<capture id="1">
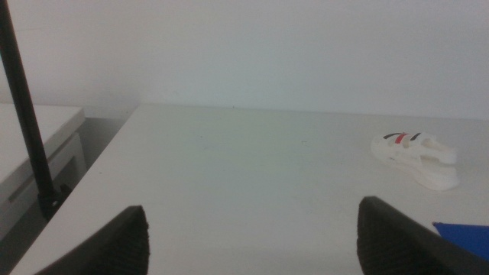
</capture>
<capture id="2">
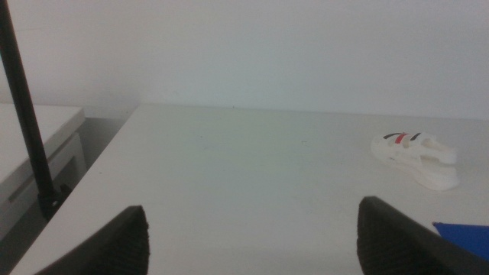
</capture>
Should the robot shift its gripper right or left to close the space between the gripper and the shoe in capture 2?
right
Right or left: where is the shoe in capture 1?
right
